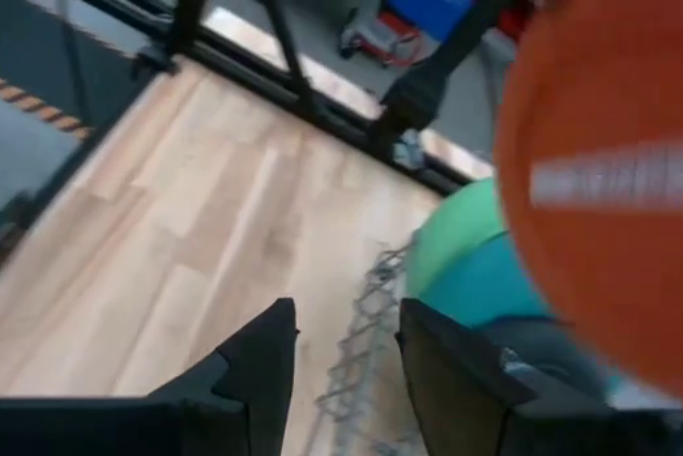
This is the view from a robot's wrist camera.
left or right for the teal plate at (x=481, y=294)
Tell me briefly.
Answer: Confirmed: right.
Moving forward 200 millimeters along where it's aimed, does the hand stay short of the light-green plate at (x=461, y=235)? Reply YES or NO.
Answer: YES
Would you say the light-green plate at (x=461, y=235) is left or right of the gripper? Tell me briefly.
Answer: My answer: right.
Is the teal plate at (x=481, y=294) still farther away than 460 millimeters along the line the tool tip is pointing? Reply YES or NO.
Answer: NO
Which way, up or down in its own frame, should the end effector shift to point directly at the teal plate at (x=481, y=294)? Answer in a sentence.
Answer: Move the gripper down.
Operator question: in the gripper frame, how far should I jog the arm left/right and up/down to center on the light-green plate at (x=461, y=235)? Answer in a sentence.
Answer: Shift 149 millimeters right and 97 millimeters down.
